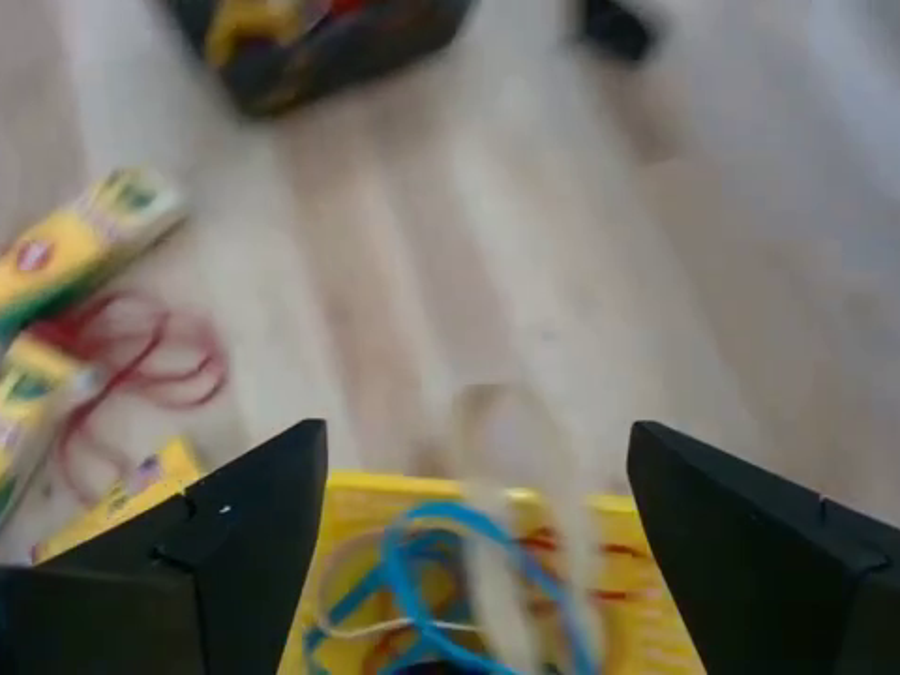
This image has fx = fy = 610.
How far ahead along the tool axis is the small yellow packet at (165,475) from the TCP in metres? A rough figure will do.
Roughly 0.09 m ahead of the tips.

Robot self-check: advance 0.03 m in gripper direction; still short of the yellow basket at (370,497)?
yes

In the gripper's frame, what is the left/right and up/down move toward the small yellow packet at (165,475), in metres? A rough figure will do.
You'd move 0.10 m to the left and 0.07 m down.

